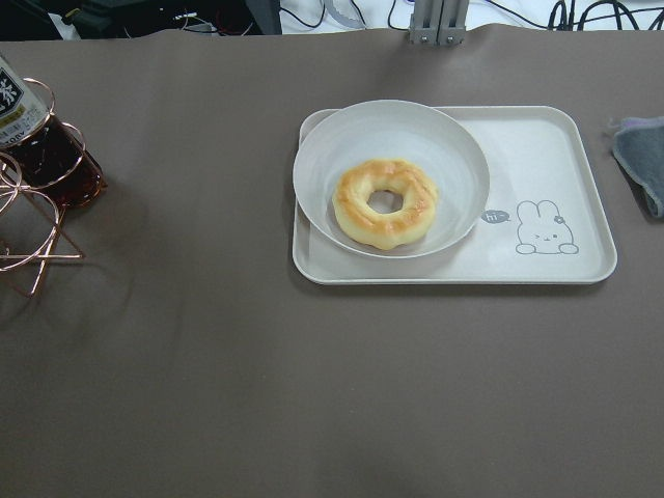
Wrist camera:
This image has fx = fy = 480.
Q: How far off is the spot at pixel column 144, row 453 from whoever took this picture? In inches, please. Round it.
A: 15
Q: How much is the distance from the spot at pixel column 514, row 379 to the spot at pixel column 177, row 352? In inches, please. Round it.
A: 12
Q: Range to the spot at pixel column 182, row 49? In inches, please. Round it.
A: 25
